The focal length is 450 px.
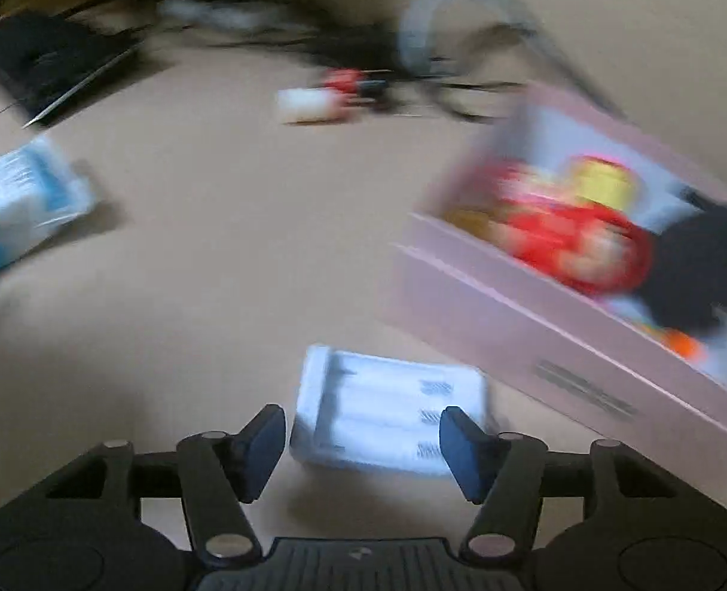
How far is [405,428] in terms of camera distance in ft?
0.566

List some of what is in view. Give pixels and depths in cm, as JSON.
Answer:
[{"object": "pink box", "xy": [564, 348], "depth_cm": 17.5}, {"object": "small white pack", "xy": [391, 414], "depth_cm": 17.6}]

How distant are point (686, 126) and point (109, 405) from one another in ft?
1.492

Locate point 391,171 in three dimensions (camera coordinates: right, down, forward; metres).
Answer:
(0.019, -0.083, 0.293)

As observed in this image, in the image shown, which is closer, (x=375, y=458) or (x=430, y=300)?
(x=375, y=458)

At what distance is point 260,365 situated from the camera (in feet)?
0.648

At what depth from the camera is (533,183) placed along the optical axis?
259mm

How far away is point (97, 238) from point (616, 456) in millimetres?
272

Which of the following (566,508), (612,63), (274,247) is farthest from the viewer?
(612,63)

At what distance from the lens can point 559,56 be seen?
32.9cm

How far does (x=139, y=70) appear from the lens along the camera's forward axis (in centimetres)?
37.3

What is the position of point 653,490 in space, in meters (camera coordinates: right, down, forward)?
(0.056, 0.037, 0.067)

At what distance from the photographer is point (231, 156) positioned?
11.42 inches

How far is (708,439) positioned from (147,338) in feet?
0.893

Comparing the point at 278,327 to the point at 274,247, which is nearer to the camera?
the point at 278,327

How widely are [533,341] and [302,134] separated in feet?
0.730

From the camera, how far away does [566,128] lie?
285mm

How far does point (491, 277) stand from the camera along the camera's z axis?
0.575 ft
